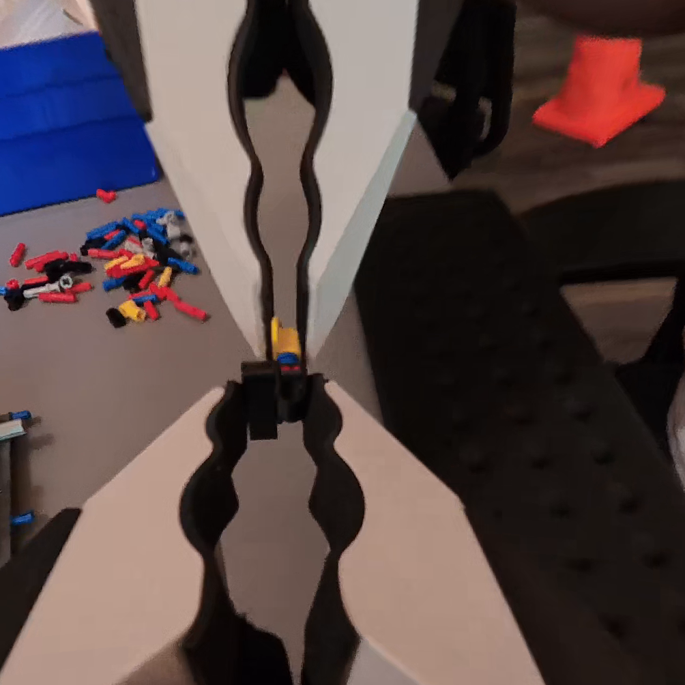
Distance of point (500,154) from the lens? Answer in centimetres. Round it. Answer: 212 centimetres, roughly.
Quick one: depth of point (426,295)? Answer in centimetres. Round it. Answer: The camera is 30 centimetres from point (426,295).
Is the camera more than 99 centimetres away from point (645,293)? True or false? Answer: True
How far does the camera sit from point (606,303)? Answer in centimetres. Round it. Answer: Maybe 149 centimetres.
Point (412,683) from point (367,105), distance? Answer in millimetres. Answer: Around 124 millimetres, point to point.
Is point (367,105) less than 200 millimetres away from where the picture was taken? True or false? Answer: True
